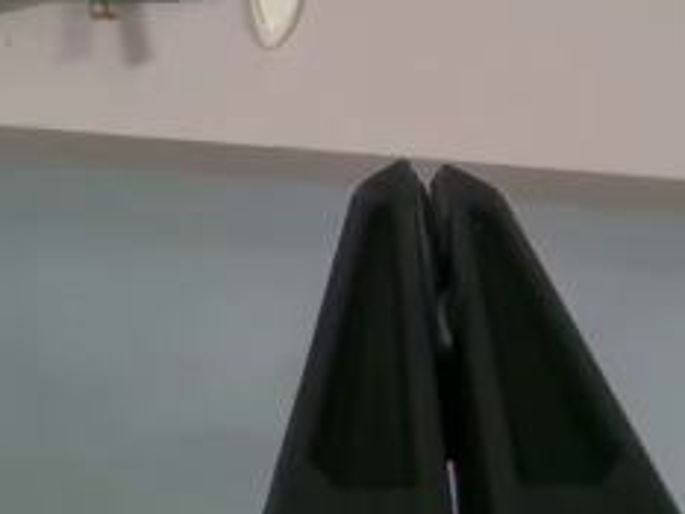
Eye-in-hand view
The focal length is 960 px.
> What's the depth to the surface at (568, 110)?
414 mm
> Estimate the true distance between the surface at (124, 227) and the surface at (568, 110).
210 mm
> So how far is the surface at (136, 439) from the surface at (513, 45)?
322 mm
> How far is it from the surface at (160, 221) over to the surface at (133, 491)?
256 mm
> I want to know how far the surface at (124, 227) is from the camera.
449 mm
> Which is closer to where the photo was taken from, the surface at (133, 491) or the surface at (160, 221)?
The surface at (160, 221)
